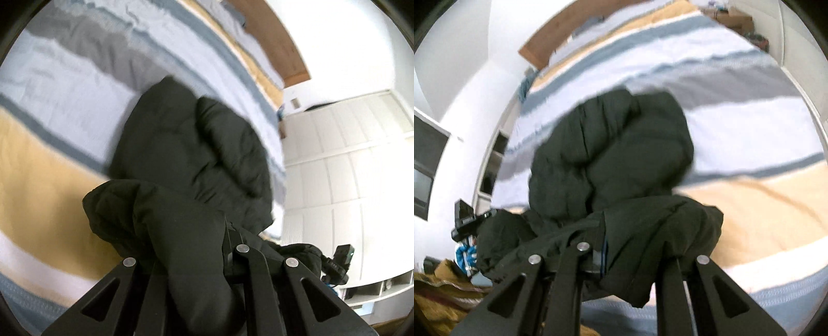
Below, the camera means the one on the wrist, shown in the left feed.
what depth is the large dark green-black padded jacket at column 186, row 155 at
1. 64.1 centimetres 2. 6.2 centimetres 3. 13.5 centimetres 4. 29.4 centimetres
4. 29.4 centimetres
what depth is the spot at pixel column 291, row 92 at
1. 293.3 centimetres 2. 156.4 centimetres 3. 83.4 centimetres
2. 156.4 centimetres
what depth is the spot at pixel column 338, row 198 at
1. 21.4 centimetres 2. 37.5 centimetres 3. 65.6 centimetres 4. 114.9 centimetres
4. 114.9 centimetres
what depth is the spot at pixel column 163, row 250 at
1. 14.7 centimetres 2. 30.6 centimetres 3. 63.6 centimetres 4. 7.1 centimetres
4. 7.1 centimetres
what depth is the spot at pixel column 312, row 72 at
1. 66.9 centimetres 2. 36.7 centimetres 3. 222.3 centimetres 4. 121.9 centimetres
4. 121.9 centimetres
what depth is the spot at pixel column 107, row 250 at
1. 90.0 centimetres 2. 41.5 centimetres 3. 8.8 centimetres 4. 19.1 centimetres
4. 19.1 centimetres
